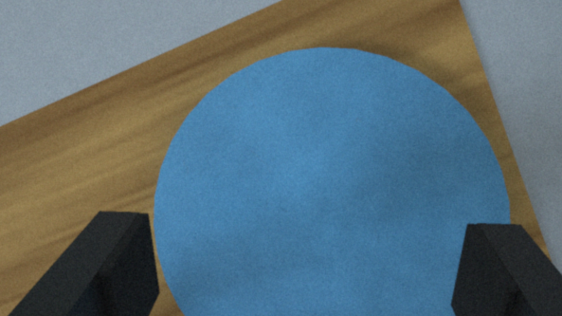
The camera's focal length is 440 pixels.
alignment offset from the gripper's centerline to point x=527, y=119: Right 6 centimeters, up 2 centimeters
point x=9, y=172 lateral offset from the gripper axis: Left 10 centimeters
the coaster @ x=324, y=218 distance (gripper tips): 3 centimeters
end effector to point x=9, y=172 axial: 4 centimeters
